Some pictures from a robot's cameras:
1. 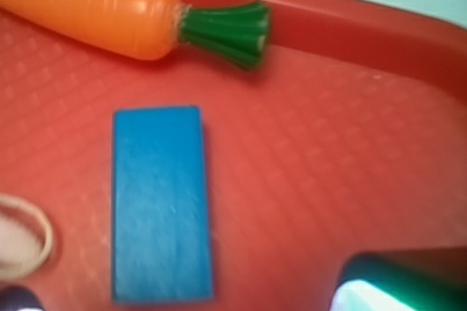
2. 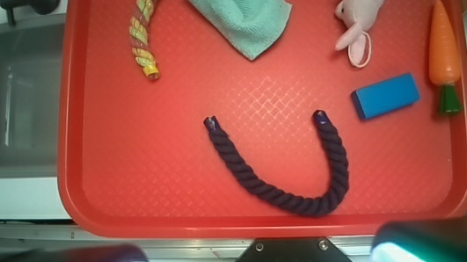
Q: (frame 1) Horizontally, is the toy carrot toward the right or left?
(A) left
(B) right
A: (A)
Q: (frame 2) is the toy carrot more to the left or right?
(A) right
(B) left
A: (A)
